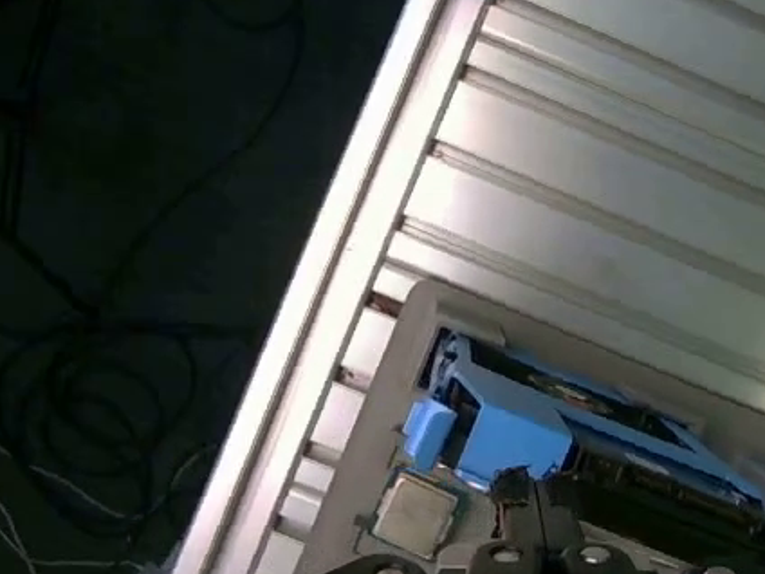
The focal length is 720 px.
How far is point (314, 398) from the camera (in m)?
0.347
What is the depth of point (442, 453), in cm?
19.1
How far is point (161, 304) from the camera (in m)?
1.151
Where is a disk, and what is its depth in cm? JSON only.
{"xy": [621, 453], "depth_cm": 20.3}
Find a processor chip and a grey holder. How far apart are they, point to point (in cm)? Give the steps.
Processor chip: pixel (412, 513), depth ≈ 32.9 cm
Grey holder: pixel (419, 309), depth ≈ 34.2 cm
Offset in the image plane ≈ 9.3 cm
Depth offset = 34.2 - 32.9 = 1.3 cm
Total distance = √(offset in the image plane² + depth offset²) = √(9.3² + 1.3²) = 9.4 cm
